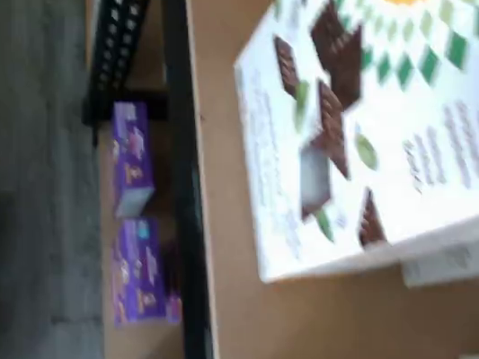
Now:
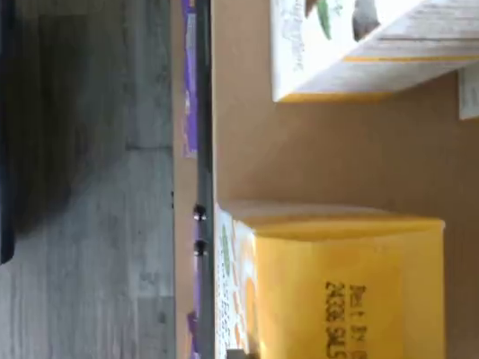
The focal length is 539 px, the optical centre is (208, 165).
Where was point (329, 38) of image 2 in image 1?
[332, 241]
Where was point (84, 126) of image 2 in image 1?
[8, 302]
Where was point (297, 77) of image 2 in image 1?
[294, 266]
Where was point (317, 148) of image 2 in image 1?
[302, 320]
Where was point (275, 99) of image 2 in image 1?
[264, 277]
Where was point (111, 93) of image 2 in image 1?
[38, 266]
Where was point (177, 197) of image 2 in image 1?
out of view
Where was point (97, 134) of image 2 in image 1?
[21, 310]
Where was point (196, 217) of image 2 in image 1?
out of view
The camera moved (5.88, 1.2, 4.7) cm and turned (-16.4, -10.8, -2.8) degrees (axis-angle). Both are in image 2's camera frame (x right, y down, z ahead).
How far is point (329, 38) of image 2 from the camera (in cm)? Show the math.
Match in image 1: (332, 241)
Lens distortion: small
With the camera's turn undone = (332, 241) rotated by (16.4, 10.8, 2.8) degrees = (445, 94)
Parallax in x = 445 − 329 = 116 px
Pixels from centre = 445 − 208 = 237 px
Depth = (focal length × move right − pixels from centre × move ahead) ÷ parallax = (539 × 5.88 − 237 × 4.7) ÷ 116 = (3169.32 − 1113.9) ÷ 116 = 2055.42 ÷ 116 = 17.7 cm
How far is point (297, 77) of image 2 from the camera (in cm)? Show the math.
Match in image 1: (294, 266)
Lens distortion: small
With the camera's turn undone = (294, 266) rotated by (16.4, 10.8, 2.8) degrees = (400, 118)
Parallax in x = 400 − 297 = 103 px
Pixels from centre = 400 − 208 = 192 px
Depth = (focal length × move right − pixels from centre × move ahead) ÷ parallax = (539 × 5.88 − 192 × 4.7) ÷ 103 = (3169.32 − 902.4) ÷ 103 = 2266.92 ÷ 103 = 22.0 cm
